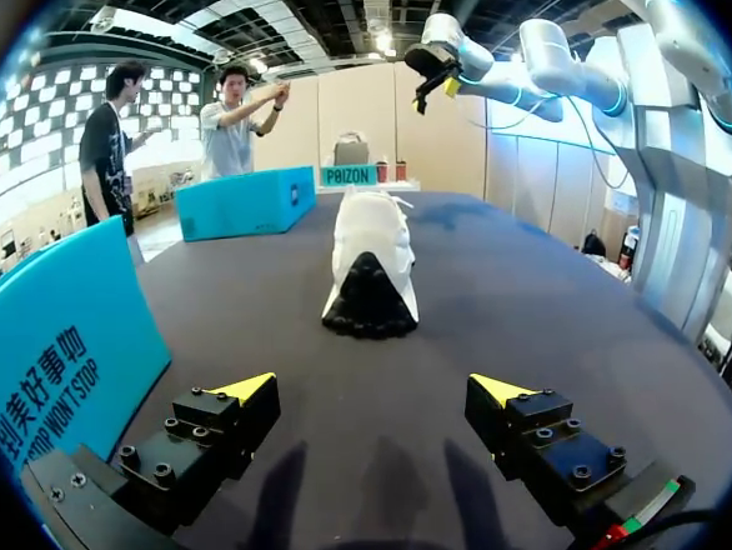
(1) What is the depth value of the shoe at (370, 266)?
(A) 8.0 inches (B) 12.8 inches
Solution: A
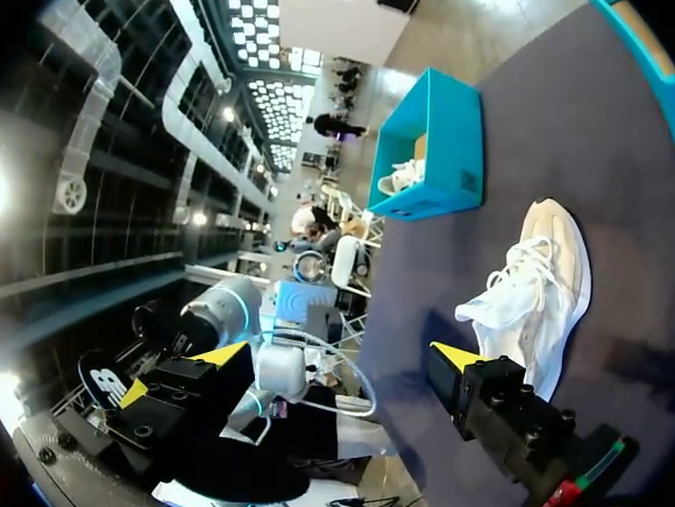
(2) What is the depth value of the spot at pixel (430, 90)?
(A) 10.7 inches (B) 22.7 inches (C) 15.6 inches (D) 33.2 inches
Solution: C
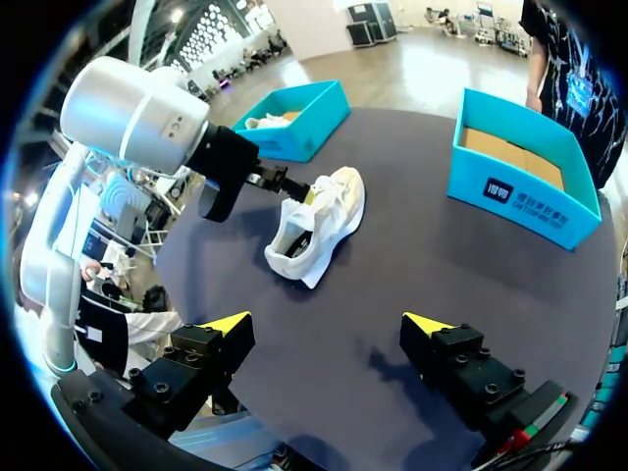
(3) What is the depth value of the spot at pixel (309, 158)?
(A) 16.1 inches (B) 33.9 inches (C) 23.4 inches (D) 49.2 inches
Solution: C
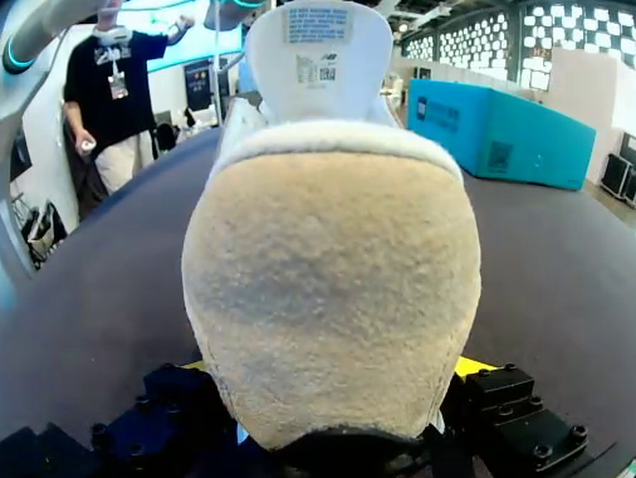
(4) What is the depth value of the shoe at (328, 289)?
(A) 1.9 inches (B) 1.3 inches
Solution: A
